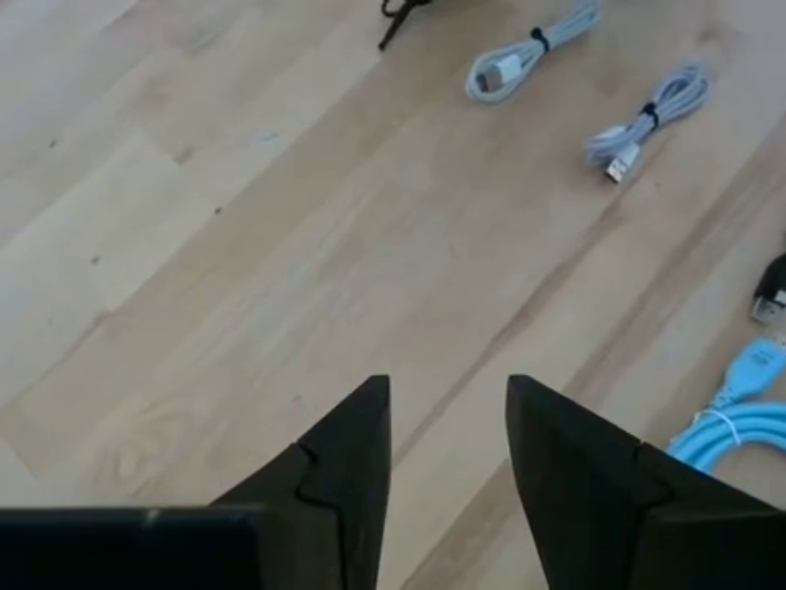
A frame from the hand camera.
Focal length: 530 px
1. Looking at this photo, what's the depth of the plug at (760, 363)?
I'd say 0.280 m.
